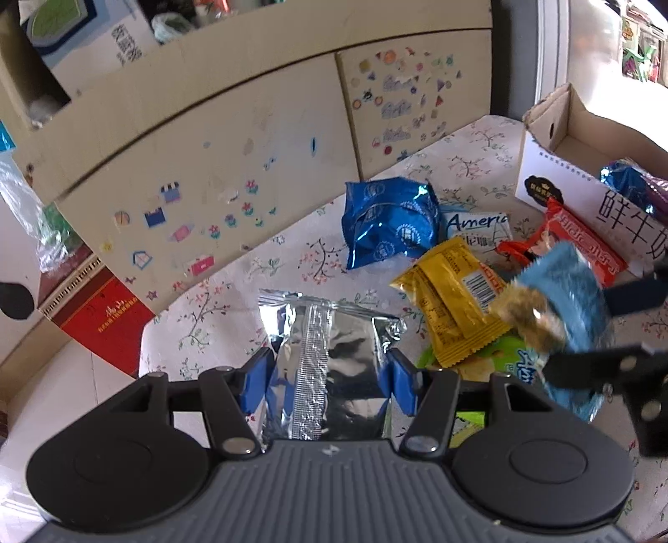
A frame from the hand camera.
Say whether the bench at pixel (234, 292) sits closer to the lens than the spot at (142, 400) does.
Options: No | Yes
No
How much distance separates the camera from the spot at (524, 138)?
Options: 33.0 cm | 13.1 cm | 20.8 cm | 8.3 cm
20.8 cm
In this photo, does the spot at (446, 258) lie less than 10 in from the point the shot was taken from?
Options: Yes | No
Yes
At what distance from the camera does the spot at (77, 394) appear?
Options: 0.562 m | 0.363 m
0.562 m
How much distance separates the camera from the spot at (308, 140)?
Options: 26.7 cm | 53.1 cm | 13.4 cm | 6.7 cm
26.7 cm
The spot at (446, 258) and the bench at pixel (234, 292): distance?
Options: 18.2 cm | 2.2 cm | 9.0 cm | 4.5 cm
18.2 cm
